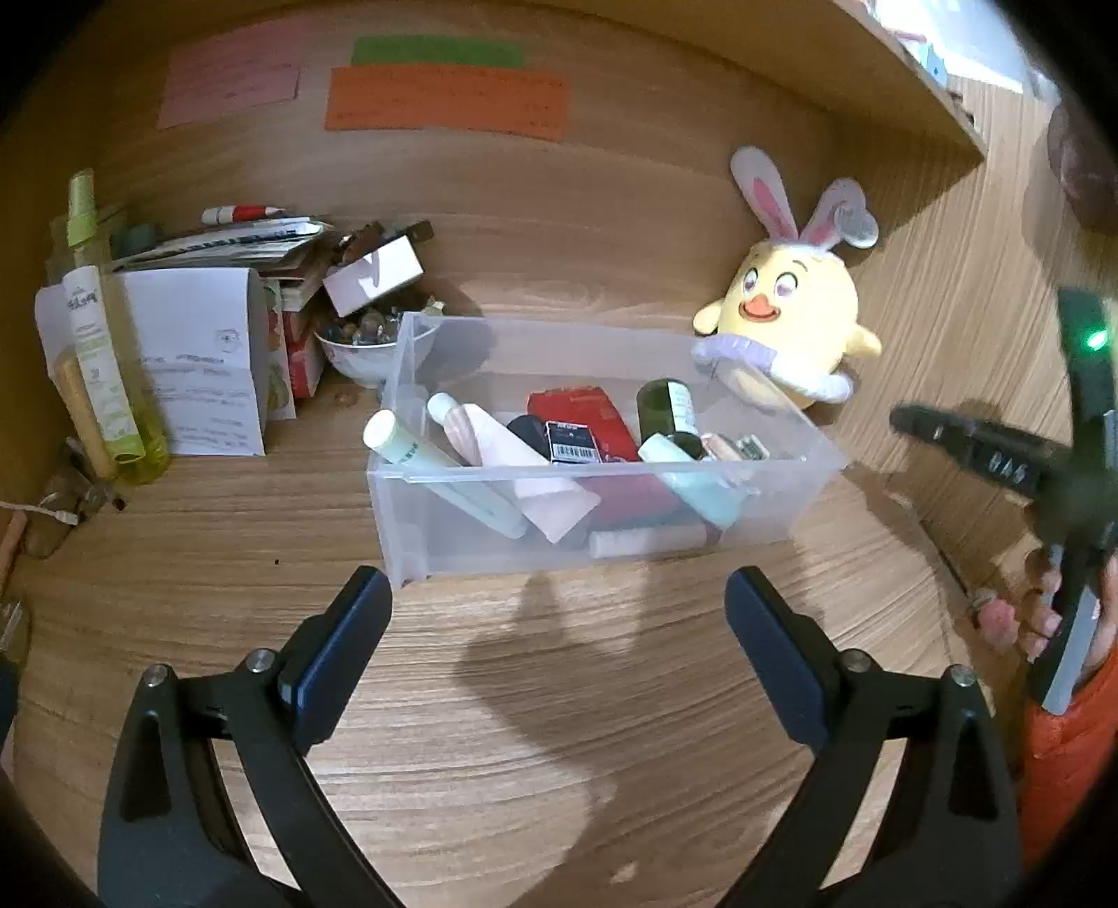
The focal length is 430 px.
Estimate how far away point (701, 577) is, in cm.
23.3
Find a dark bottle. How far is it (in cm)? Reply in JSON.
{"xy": [665, 408], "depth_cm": 28.0}
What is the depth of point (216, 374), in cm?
20.5
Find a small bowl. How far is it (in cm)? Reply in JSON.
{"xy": [367, 364], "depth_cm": 29.0}
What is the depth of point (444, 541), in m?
0.183
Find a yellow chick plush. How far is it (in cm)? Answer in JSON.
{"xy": [786, 316], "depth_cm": 33.6}
